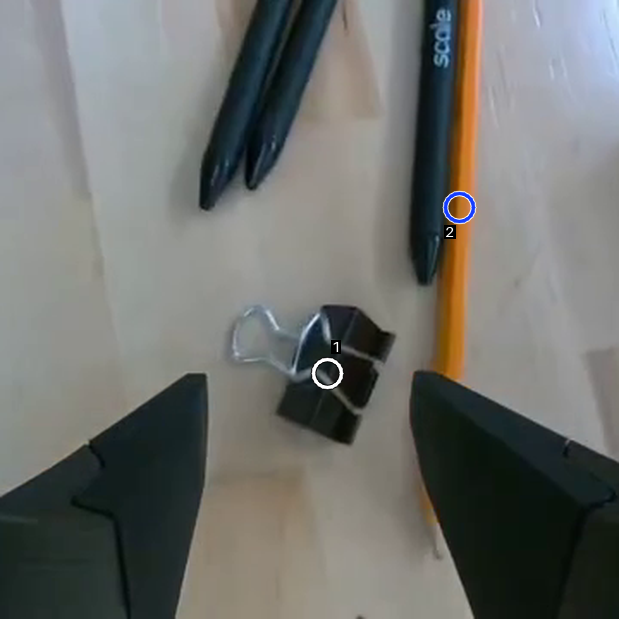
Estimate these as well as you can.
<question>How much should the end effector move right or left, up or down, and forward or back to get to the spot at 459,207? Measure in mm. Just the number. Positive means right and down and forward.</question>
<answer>44, -27, 65</answer>
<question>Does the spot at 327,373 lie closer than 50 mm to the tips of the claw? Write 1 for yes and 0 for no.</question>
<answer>1</answer>
